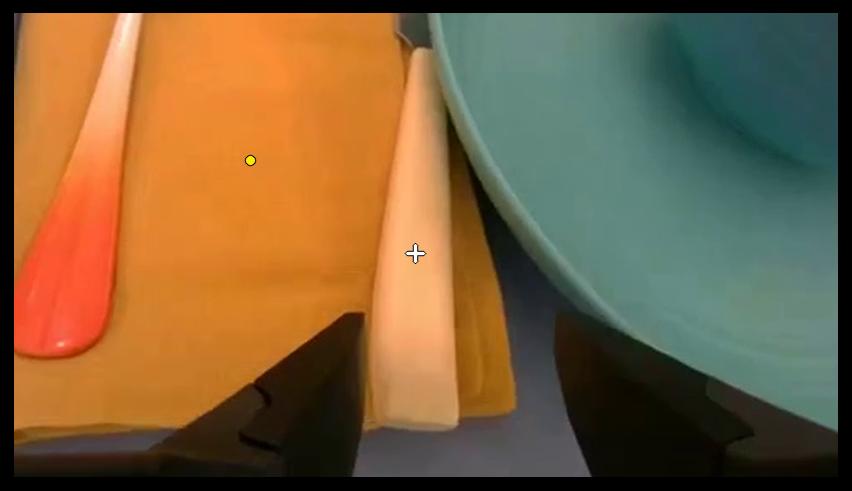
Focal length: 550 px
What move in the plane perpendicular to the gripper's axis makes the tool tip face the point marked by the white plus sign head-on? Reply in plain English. It needs 8 mm left and 8 mm up.
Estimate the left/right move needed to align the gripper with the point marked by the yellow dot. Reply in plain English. That's 53 mm left.
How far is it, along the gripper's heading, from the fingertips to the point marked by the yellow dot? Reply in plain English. Roughly 52 mm ahead of the tips.
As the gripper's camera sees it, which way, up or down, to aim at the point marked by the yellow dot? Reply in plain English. Needs to go up.
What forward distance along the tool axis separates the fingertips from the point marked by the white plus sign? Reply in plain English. Something like 21 mm.
